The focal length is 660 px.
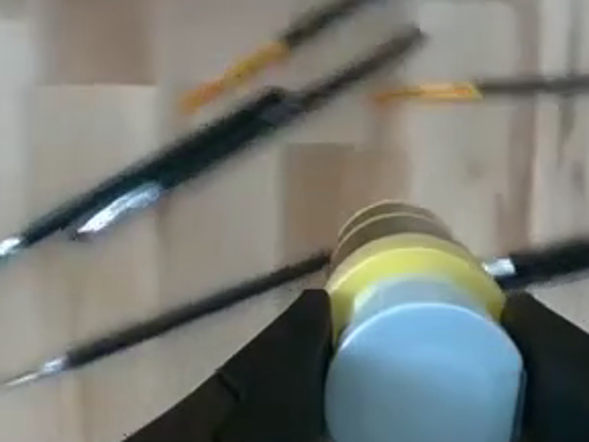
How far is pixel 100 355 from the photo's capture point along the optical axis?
0.244 m

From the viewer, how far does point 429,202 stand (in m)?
0.228

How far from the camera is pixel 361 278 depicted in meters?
0.102

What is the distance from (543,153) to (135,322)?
0.156 meters

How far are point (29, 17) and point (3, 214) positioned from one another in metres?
0.069

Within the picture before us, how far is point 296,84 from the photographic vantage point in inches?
8.93

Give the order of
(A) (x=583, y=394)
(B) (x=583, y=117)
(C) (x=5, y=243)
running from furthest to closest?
(C) (x=5, y=243) → (B) (x=583, y=117) → (A) (x=583, y=394)

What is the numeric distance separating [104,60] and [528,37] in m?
0.144

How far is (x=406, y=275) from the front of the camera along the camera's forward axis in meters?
0.097

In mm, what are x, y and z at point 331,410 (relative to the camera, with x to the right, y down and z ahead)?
(5, 24, 84)

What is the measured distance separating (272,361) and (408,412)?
0.019 meters

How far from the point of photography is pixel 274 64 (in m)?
0.226

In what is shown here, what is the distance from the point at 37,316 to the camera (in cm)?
24.6

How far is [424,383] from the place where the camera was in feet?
0.269

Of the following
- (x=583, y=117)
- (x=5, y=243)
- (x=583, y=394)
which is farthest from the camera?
(x=5, y=243)

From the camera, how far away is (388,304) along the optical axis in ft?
0.278

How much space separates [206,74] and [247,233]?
2.22 inches

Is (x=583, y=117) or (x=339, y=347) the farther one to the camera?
(x=583, y=117)

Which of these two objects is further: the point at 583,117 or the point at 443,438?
the point at 583,117

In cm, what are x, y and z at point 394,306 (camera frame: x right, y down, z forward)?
(1.3, 1.1, 8.4)

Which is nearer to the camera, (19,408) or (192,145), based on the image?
(192,145)

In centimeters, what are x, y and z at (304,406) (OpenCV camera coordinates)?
(0.1, 2.2, 7.8)

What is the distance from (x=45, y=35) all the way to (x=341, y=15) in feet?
0.330
